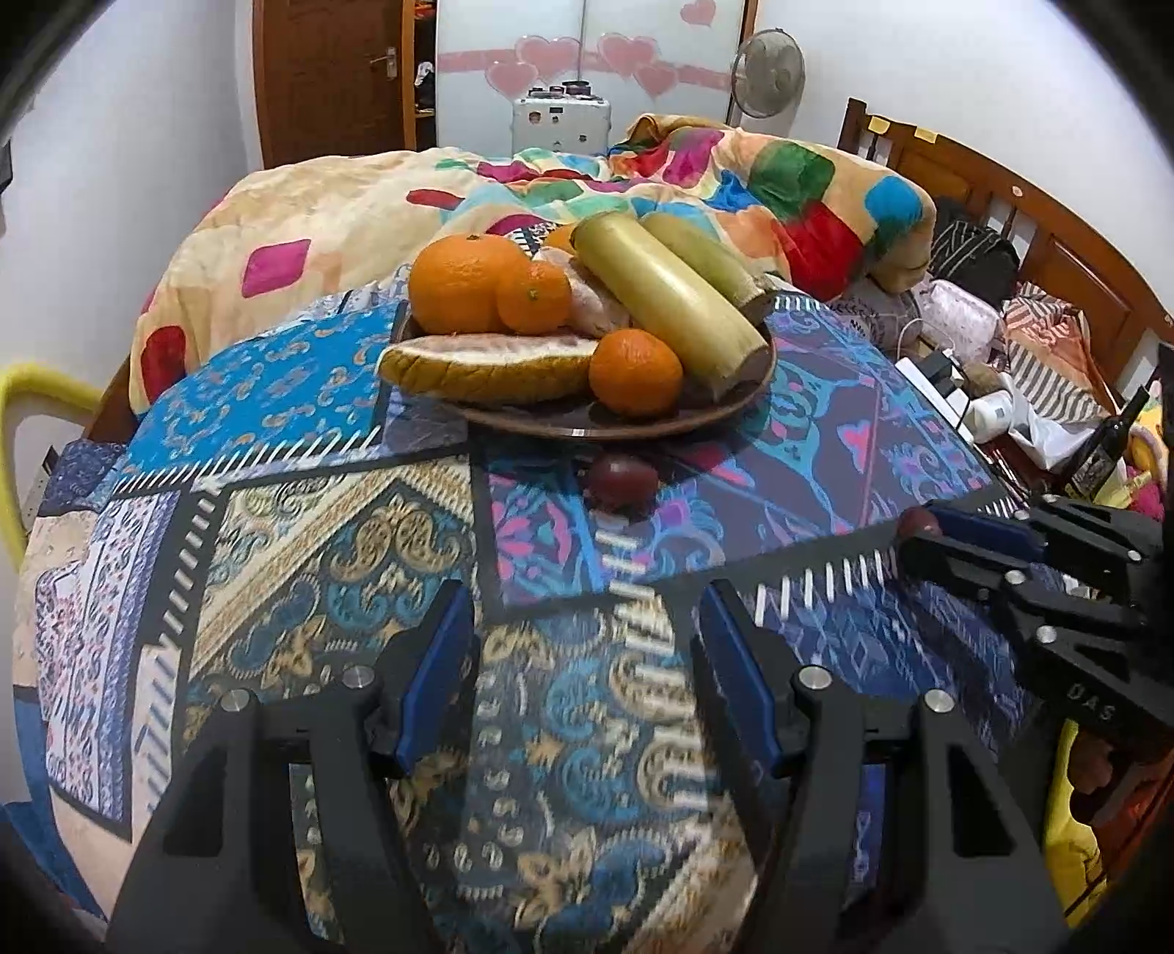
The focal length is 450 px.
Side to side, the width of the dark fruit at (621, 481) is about 26 mm.
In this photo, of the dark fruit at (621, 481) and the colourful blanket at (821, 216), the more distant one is the colourful blanket.
